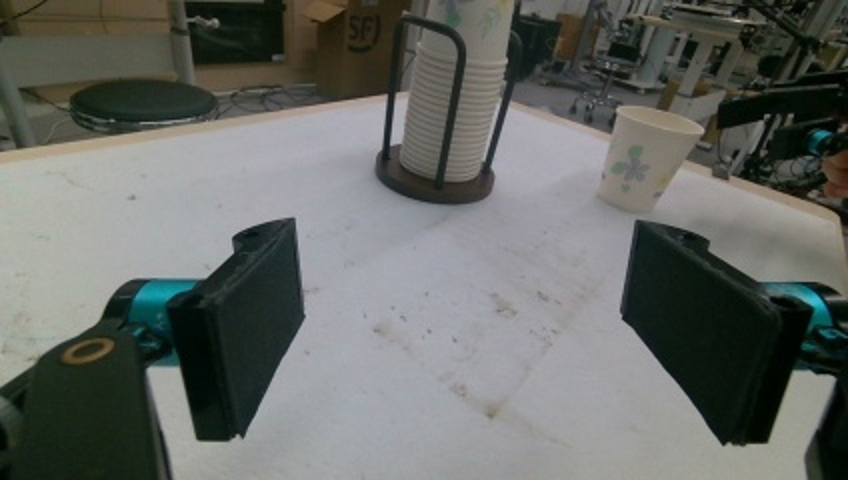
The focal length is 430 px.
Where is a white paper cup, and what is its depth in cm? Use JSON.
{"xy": [655, 135], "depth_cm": 35.1}
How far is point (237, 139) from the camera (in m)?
0.408
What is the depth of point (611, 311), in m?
0.265
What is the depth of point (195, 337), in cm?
6.7
